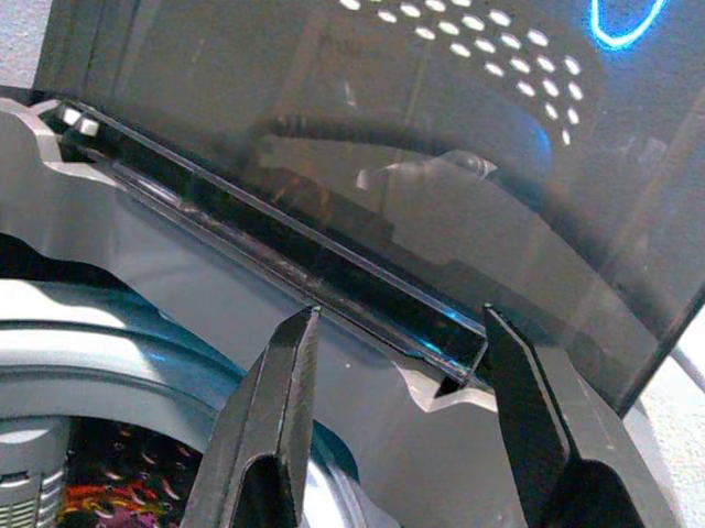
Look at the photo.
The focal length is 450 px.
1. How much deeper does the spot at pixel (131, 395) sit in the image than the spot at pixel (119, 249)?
approximately 6.6 centimetres
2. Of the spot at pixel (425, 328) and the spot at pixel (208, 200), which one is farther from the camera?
the spot at pixel (208, 200)
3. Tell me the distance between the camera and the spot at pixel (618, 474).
approximately 6.4 centimetres
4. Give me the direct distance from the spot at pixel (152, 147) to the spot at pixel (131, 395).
approximately 18.4 centimetres
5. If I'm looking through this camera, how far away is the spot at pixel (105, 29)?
approximately 28.3 centimetres
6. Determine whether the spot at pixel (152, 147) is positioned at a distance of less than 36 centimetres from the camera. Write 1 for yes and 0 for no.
1
